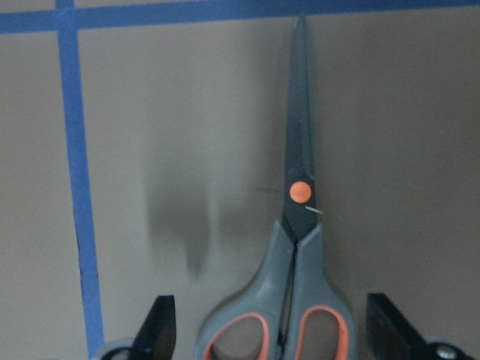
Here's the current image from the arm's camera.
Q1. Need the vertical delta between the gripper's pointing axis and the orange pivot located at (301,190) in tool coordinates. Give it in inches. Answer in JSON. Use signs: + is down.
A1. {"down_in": -2}

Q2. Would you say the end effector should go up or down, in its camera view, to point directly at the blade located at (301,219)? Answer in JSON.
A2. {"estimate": "up"}

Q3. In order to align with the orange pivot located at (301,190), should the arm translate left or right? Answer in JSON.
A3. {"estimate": "right"}

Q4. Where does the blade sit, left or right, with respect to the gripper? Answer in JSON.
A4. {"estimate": "right"}

